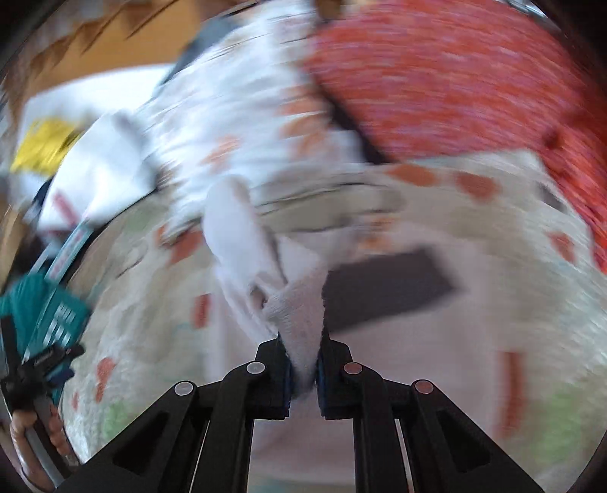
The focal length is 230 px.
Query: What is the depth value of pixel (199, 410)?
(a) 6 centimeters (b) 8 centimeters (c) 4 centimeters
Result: (a) 6 centimeters
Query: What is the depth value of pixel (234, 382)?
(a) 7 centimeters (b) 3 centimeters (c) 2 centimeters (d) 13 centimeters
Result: (a) 7 centimeters
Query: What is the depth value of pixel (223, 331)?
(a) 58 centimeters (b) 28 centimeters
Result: (b) 28 centimeters
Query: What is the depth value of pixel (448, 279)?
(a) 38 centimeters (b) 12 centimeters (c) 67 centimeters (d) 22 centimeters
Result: (d) 22 centimeters
